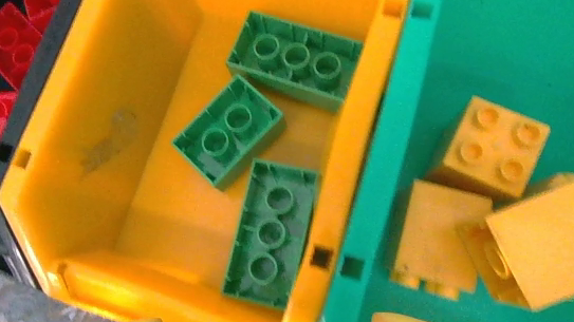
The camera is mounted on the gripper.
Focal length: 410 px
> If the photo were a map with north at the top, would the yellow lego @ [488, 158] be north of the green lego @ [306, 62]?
no
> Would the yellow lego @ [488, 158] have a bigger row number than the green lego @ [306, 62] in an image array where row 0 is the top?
yes
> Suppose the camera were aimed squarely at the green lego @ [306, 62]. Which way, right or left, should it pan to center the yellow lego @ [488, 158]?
right
